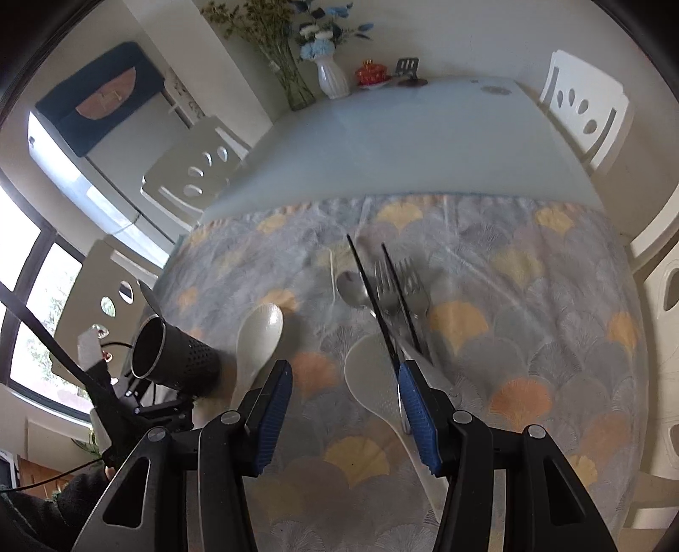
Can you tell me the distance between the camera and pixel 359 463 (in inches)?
7.39

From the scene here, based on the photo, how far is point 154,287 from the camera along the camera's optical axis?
43.8cm

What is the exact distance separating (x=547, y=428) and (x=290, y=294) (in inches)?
11.53

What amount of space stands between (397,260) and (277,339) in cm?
15.2

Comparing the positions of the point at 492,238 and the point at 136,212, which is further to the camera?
the point at 136,212

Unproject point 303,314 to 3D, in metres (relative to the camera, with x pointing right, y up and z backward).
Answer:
(-0.041, -0.015, -0.277)

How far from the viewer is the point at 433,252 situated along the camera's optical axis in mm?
258

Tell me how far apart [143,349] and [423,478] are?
12.39 inches

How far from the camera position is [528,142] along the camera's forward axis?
0.30 m

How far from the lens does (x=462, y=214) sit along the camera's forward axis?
266 millimetres

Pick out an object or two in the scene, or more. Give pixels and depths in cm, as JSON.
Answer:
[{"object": "small metal spoon", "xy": [352, 289], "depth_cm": 27.1}, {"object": "pale spoon", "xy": [259, 336], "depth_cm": 28.0}, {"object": "tablecloth", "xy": [531, 340], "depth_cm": 18.2}, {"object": "white rice paddle", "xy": [371, 378], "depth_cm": 21.1}]

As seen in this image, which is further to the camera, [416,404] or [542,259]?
[542,259]

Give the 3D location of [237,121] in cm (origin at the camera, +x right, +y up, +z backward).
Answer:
(-36.3, 62.8, -70.3)

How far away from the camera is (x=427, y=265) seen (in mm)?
254

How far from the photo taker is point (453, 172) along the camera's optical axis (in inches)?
12.38

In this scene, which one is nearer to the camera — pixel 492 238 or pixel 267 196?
pixel 492 238

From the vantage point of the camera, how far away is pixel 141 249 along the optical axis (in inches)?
38.70

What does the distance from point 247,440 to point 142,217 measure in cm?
115.7
